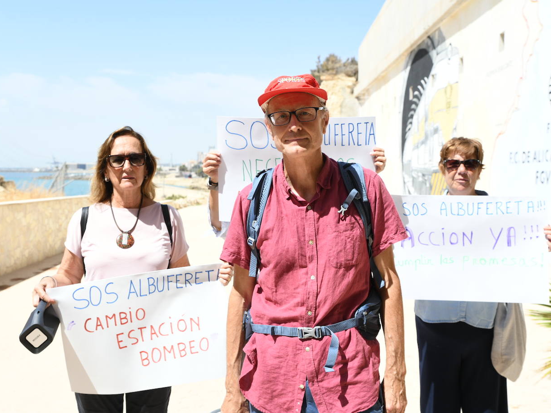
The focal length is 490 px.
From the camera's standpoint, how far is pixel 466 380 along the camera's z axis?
8.89ft

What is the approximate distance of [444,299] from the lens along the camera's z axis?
2759 mm

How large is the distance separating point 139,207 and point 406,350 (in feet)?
11.3

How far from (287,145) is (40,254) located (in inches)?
446

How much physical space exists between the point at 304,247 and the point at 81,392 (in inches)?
62.7

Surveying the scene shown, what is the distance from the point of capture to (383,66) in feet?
59.8

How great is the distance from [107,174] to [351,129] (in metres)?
1.50

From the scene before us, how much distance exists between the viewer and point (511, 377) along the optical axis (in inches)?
103

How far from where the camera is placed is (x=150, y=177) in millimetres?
2967

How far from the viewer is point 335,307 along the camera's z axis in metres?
1.84

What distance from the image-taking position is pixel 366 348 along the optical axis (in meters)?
1.84

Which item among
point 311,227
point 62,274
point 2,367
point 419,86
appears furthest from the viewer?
point 419,86

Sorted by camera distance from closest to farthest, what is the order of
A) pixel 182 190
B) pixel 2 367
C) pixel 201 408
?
1. pixel 201 408
2. pixel 2 367
3. pixel 182 190

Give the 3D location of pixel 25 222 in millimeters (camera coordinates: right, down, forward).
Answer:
(-5539, 345, 10915)

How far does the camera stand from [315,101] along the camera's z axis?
194 cm

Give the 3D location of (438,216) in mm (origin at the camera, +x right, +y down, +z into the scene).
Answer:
(1003, 59, 2979)

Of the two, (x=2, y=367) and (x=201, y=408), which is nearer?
(x=201, y=408)

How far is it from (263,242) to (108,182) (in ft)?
4.54

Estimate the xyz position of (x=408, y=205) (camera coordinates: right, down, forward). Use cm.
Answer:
(82, -1, 301)

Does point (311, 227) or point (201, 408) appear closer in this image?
point (311, 227)

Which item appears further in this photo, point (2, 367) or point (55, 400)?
point (2, 367)

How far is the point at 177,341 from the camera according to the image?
110 inches

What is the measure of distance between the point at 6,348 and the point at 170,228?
13.3 feet
